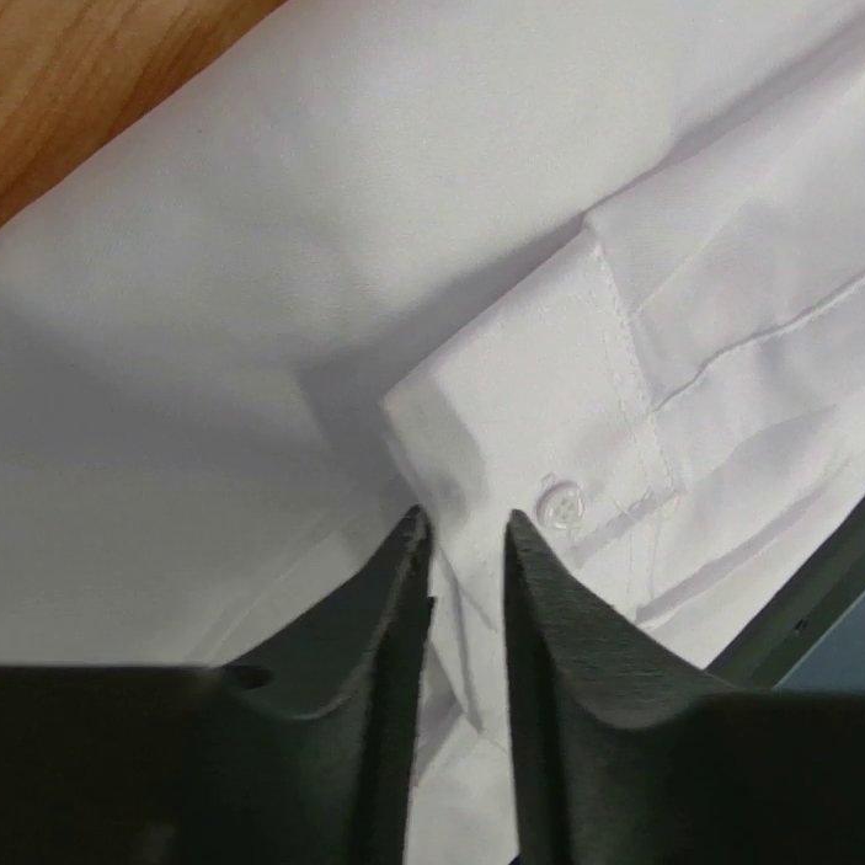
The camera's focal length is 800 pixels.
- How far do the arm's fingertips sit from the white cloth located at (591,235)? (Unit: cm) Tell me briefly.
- The separation between the fingertips and the white cloth located at (591,235) measures 6.5 cm.
